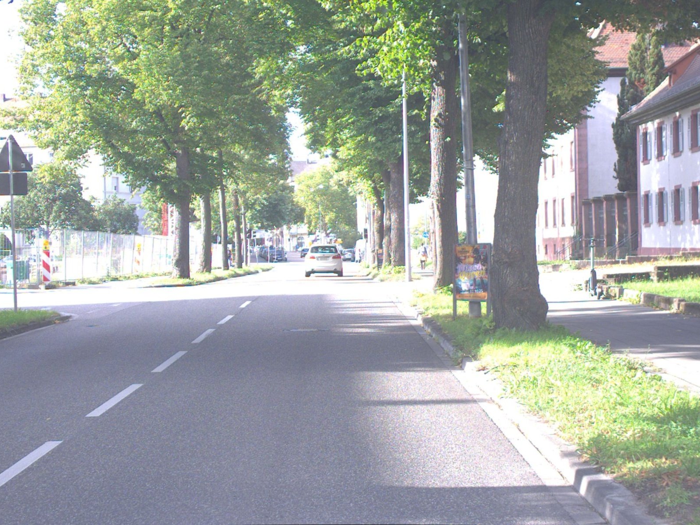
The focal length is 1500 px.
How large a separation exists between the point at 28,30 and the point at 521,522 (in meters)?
51.0

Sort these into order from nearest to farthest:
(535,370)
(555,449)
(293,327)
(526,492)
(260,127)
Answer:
(526,492), (555,449), (535,370), (293,327), (260,127)

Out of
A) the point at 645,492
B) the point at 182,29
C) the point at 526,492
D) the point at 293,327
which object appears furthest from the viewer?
the point at 182,29

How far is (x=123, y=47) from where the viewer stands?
2084 inches

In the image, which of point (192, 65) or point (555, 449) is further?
point (192, 65)

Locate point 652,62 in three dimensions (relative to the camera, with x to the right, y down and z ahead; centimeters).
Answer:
(1500, -983, 7426)

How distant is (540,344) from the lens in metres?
16.9

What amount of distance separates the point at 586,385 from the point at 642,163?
6271 centimetres

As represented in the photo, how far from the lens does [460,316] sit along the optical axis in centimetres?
2468

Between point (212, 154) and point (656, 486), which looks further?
point (212, 154)

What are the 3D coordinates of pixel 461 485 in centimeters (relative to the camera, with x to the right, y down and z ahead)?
(68, 136, 922)

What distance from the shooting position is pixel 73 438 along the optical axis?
1145 centimetres

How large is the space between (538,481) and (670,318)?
14.6m

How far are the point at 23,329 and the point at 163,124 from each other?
104ft

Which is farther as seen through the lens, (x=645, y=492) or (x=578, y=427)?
(x=578, y=427)

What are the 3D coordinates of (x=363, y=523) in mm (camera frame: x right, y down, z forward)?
(75, 1403, 8122)

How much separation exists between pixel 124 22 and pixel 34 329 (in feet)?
93.7

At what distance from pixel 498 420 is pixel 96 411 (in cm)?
354

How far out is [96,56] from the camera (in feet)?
179

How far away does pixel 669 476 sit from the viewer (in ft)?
27.2

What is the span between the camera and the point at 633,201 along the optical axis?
76947mm

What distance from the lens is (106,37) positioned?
5624 cm

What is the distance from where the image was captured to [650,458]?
9101mm
